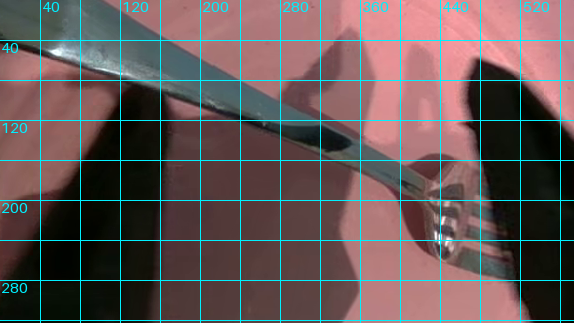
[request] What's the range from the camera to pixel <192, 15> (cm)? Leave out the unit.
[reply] 12.5
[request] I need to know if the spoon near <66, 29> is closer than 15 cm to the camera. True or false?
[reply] true
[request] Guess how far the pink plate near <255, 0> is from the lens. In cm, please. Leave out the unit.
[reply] 13.1
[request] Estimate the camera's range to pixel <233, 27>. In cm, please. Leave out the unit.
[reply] 13.0
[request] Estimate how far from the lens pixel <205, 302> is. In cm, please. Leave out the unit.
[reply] 13.3
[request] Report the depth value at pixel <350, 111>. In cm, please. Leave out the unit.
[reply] 14.6
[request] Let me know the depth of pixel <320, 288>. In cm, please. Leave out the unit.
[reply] 14.6
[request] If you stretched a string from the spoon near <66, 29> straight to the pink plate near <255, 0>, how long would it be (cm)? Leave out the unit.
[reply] 5.0
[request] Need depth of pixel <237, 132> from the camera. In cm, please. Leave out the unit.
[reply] 13.4
